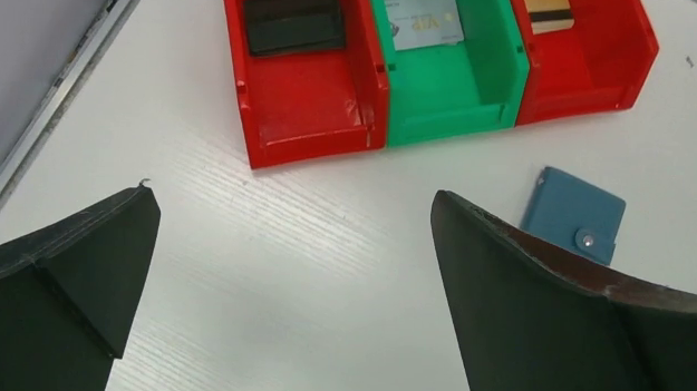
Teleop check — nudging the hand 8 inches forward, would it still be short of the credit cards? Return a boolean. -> true
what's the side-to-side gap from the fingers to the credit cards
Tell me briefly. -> Best guess: 4.6 inches to the right.
